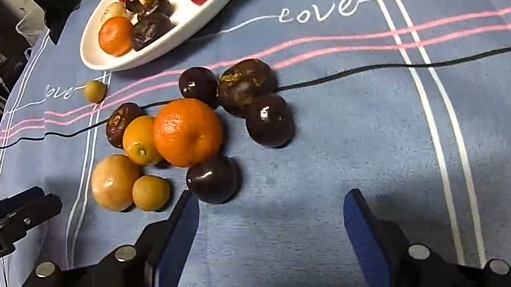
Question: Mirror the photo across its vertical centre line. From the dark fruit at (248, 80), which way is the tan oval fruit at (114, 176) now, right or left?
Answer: Right.

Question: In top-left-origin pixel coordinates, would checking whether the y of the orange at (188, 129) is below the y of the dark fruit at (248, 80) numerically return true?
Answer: No.

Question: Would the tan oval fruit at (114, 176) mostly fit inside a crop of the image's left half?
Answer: Yes.

